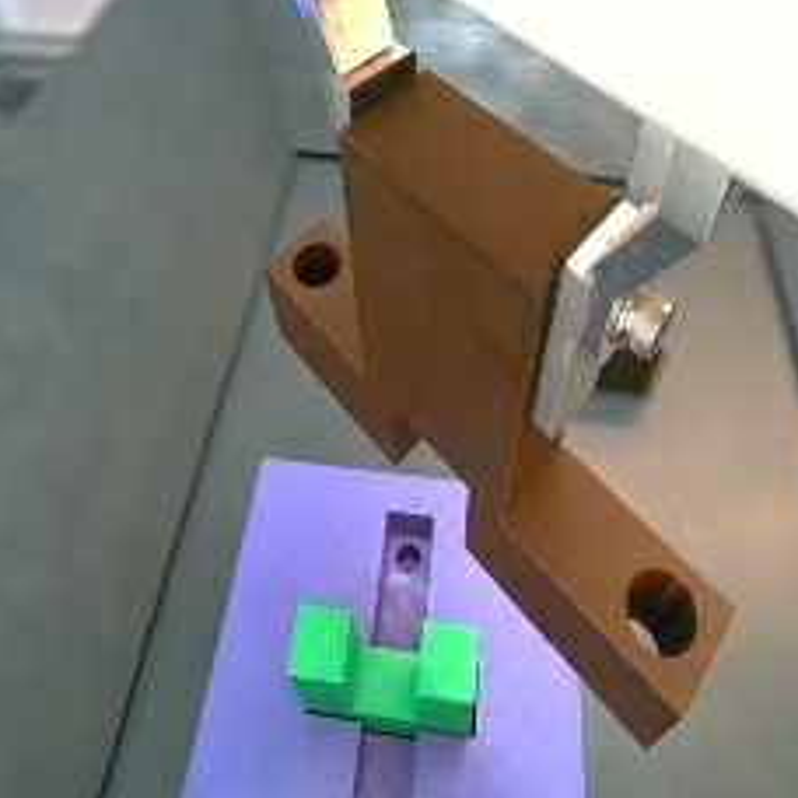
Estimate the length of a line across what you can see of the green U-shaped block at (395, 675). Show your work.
Real size: about 10.2 cm
Edges: (288, 660), (478, 687)
Apparent size = sqrt((478 - 288)^2 + (687 - 660)^2) = 192 px
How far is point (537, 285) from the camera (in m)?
0.116
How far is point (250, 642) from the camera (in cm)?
35.1
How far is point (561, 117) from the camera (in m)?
0.626
